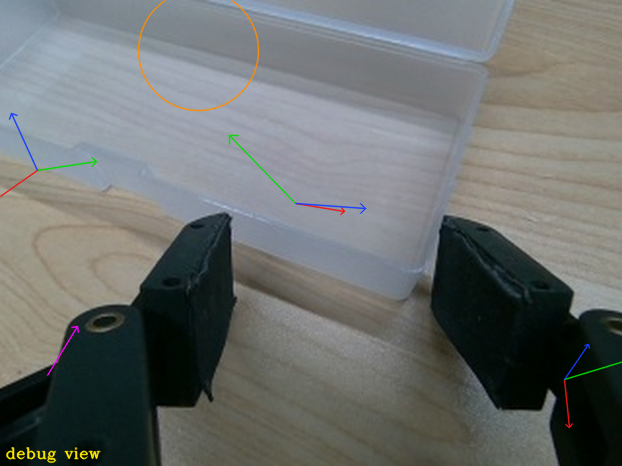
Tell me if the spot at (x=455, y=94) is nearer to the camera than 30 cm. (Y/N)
Y

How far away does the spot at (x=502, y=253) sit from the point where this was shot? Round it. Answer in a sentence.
The camera's distance to the spot at (x=502, y=253) comes out to 8 cm.

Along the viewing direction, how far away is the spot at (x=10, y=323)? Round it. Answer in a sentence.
The spot at (x=10, y=323) appears at a camera distance of 11 cm.

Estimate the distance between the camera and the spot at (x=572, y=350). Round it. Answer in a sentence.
From the lens, the spot at (x=572, y=350) is about 7 cm away.

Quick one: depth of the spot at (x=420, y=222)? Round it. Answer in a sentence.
By my estimate, the spot at (x=420, y=222) is 12 cm from the camera.

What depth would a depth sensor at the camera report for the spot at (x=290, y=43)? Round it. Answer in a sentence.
The camera's distance to the spot at (x=290, y=43) comes out to 15 cm.

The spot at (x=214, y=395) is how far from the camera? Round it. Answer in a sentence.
Looking through the camera, the spot at (x=214, y=395) is about 10 cm away.

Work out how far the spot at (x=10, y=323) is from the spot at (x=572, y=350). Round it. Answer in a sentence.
The distance from the spot at (x=10, y=323) to the spot at (x=572, y=350) is 13 cm.

